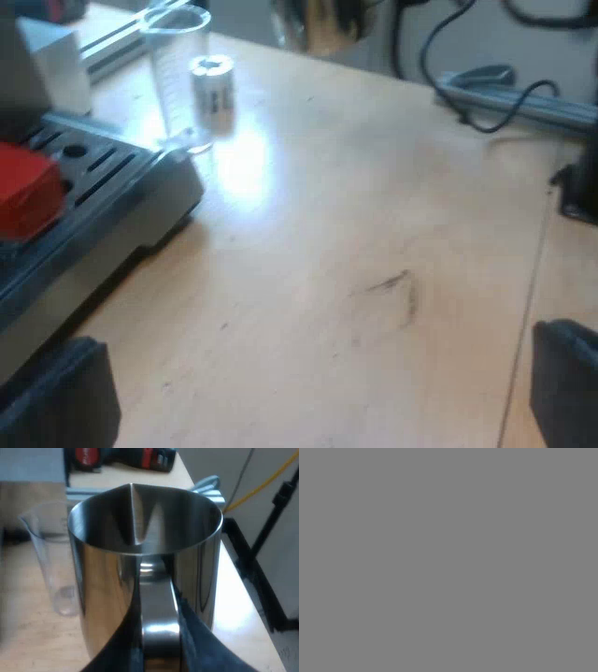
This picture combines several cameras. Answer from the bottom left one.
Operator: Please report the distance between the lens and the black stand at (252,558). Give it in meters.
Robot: Around 0.819m.
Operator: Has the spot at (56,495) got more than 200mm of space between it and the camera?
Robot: yep
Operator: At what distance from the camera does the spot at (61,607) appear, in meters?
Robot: It's roughly 0.290m from the lens.
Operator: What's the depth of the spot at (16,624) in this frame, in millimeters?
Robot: I'd estimate 295mm.
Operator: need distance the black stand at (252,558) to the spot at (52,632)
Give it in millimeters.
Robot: My estimate is 657mm.
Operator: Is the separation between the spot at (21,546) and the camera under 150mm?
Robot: nope
